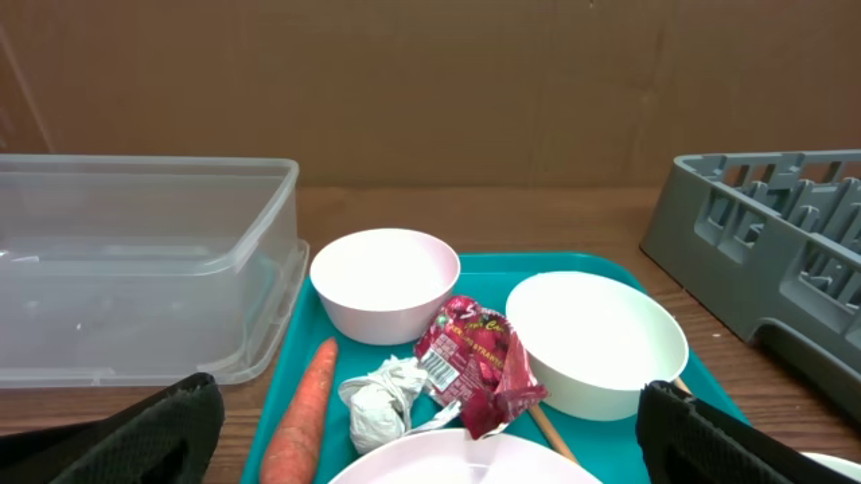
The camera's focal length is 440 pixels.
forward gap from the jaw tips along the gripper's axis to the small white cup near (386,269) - 28.0 cm.
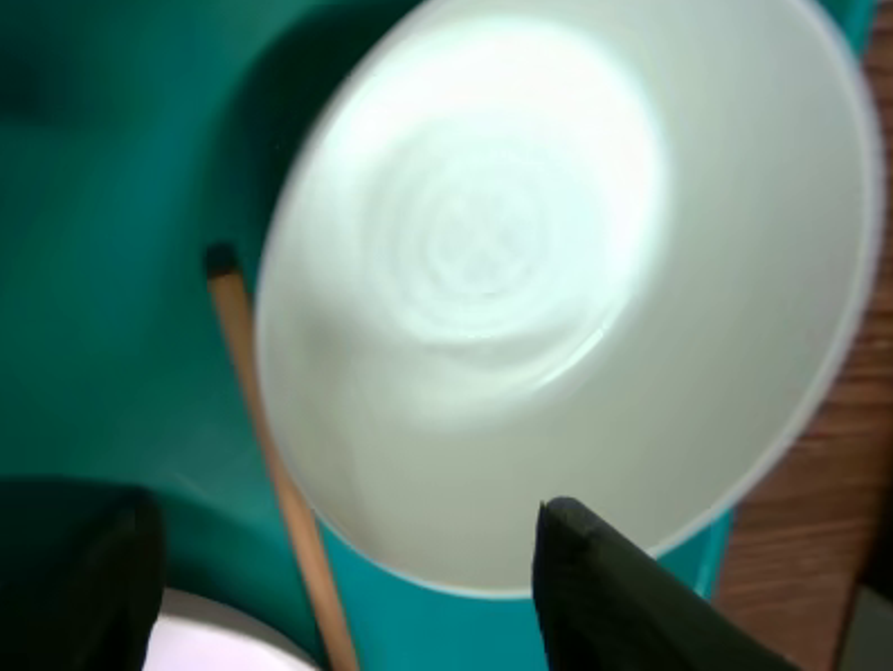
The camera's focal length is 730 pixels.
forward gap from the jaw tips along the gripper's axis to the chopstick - 6.5 cm.
